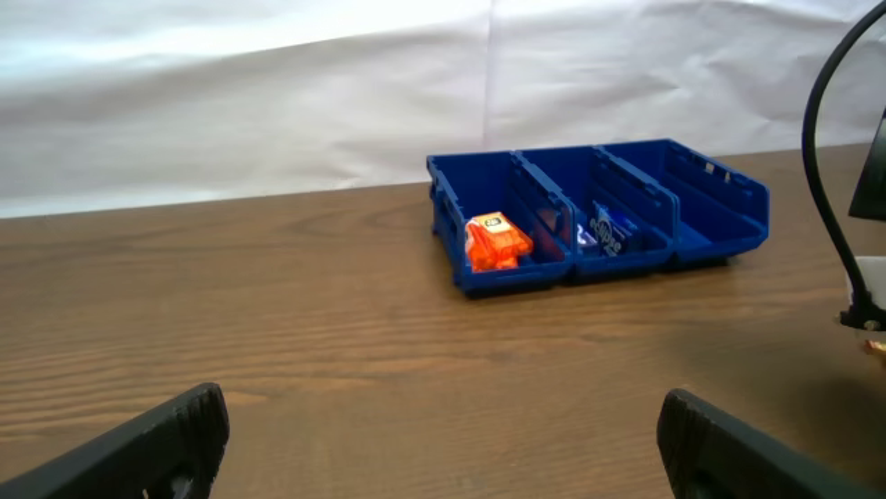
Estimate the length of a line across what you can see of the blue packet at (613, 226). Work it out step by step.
True size ≈ 3.7 cm
Endpoints: (594, 236), (628, 219)
Size in the image = √((628 − 594)² + (236 − 219)²) = 38 px
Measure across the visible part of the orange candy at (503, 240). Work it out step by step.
True size ≈ 5.8 cm
Endpoints: (465, 244), (528, 238)
Size in the image = √((528 − 465)² + (244 − 238)²) = 63 px
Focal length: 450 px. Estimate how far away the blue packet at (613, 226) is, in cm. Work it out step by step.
Depth = focal length × true size ÷ size in the image = 450 × 3.7 ÷ 38 = 43.8 cm
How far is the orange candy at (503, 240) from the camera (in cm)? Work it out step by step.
Depth = focal length × true size ÷ size in the image = 450 × 5.8 ÷ 63 = 41.4 cm
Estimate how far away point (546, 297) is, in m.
0.404
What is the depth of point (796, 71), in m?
0.642
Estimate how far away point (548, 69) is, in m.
0.570
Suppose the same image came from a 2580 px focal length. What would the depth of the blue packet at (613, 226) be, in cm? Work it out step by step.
Depth = focal length × true size ÷ size in the image = 2580 × 3.7 ÷ 38 = 251.2 cm
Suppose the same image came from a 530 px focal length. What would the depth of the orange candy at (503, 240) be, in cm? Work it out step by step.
Depth = focal length × true size ÷ size in the image = 530 × 5.8 ÷ 63 = 48.8 cm
